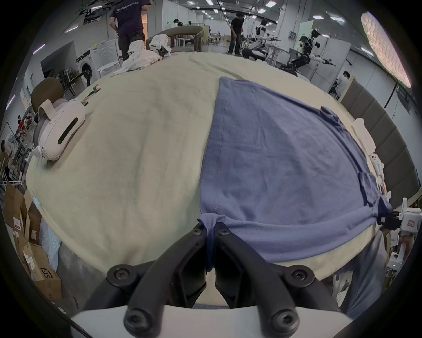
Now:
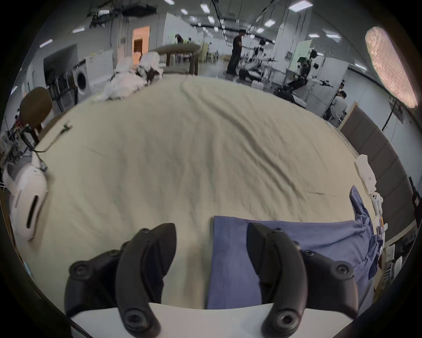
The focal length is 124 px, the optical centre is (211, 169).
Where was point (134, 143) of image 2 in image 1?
[163, 83]
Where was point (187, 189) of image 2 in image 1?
[204, 97]
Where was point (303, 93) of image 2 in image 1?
[307, 72]
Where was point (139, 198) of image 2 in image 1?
[172, 101]
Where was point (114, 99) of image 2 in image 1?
[134, 70]
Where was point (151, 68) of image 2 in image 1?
[162, 47]
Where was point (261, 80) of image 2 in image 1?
[265, 59]
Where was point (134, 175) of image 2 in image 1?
[167, 94]
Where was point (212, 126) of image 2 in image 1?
[218, 75]
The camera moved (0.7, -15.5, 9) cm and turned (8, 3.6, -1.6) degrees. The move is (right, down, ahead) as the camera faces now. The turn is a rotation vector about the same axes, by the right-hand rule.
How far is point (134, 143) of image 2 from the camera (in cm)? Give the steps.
Match in image 1: (163, 83)
Lens distortion: too large to triangulate
Depth by eye ≈ 22.1 cm
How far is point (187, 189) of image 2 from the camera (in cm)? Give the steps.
Match in image 1: (204, 97)
Lens distortion: too large to triangulate
Depth by eye ≈ 17.9 cm
